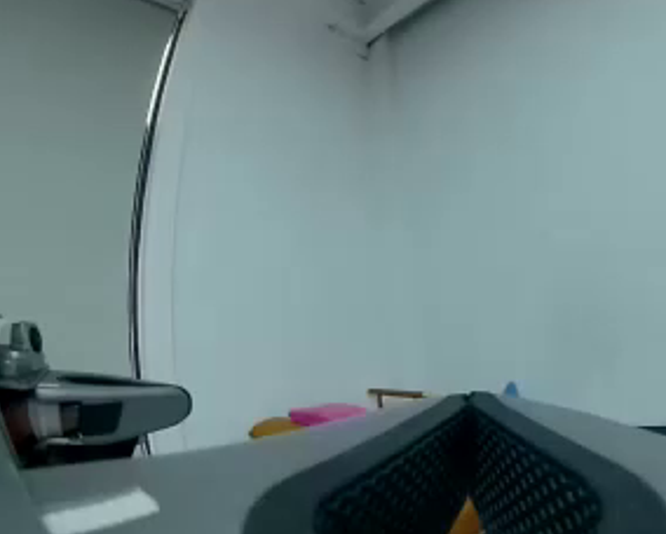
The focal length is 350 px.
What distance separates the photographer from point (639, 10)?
74.2cm

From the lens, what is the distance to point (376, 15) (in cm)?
173.2

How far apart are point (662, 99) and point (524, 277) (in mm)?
826

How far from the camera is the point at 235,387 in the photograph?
144.7 cm

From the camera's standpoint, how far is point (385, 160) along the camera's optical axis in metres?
1.801

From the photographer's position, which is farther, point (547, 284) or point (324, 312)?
point (324, 312)

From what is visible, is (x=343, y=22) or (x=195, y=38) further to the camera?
(x=343, y=22)

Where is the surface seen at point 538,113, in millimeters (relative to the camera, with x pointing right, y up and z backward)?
(757, 604, -1124)

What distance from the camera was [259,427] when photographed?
4.637 ft

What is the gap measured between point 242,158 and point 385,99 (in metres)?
0.845

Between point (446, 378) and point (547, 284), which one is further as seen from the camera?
point (446, 378)

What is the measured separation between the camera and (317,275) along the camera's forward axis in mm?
1670

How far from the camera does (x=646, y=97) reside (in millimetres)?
767

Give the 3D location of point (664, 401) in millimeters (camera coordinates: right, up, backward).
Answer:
(964, -472, -744)

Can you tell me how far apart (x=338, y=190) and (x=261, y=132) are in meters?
0.451

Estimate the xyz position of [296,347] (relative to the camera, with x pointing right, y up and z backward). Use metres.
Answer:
(-0.160, -0.342, -1.587)

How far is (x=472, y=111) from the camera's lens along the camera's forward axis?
1.395 m

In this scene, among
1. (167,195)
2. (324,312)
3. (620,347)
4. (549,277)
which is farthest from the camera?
(324,312)

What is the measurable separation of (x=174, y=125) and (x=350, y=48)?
1.081 m

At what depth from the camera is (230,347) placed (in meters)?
1.459

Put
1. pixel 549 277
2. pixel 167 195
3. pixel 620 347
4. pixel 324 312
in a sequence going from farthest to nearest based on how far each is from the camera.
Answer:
pixel 324 312 → pixel 167 195 → pixel 549 277 → pixel 620 347

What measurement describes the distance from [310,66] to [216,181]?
78.2 cm

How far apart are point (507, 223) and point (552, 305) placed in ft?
1.211
